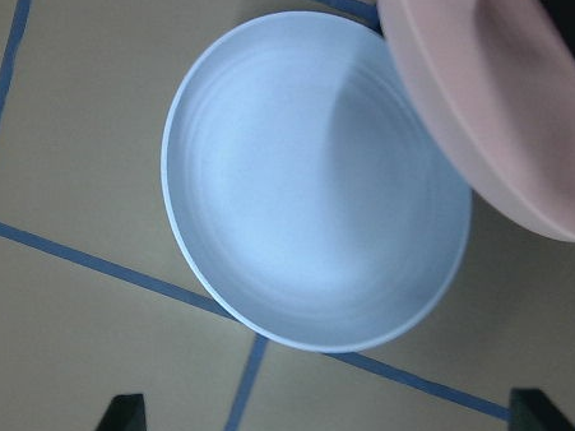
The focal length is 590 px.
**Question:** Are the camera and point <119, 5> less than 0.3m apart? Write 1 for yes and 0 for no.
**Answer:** 0

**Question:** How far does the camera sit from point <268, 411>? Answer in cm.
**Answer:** Approximately 45.9cm.

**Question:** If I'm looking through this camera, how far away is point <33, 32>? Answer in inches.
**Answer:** Approximately 16.2in.

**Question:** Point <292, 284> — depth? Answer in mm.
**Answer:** Approximately 395mm.

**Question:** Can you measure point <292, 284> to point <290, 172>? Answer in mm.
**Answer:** Approximately 75mm.

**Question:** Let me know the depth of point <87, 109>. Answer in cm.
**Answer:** Approximately 42.1cm.

